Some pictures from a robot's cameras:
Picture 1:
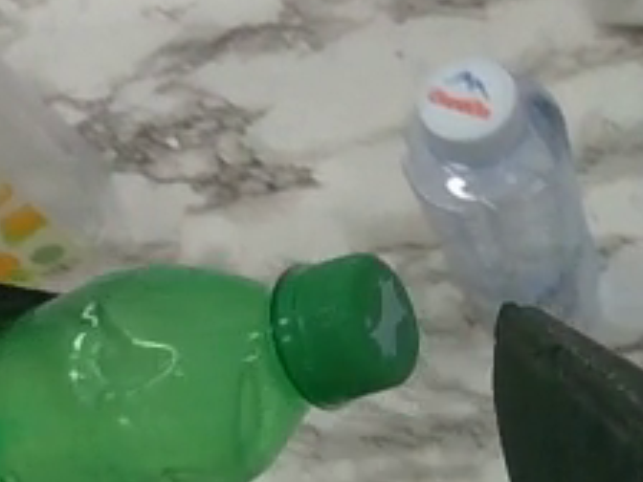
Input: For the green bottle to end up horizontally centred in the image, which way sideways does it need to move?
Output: right
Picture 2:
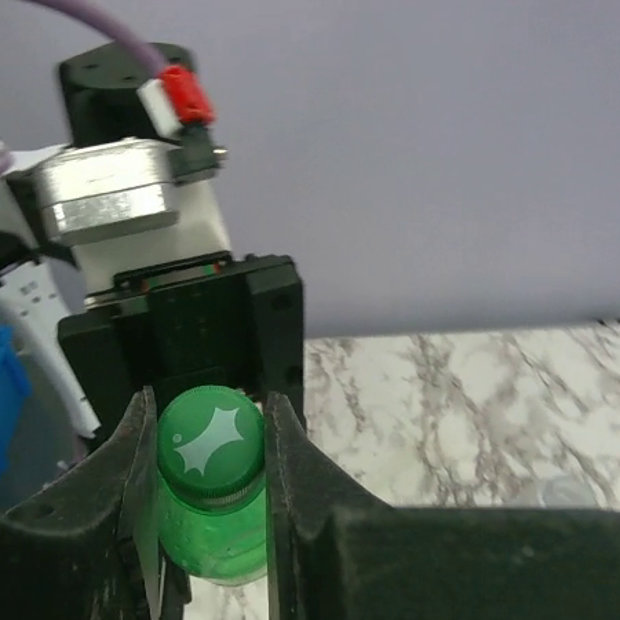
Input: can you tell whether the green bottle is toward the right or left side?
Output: left
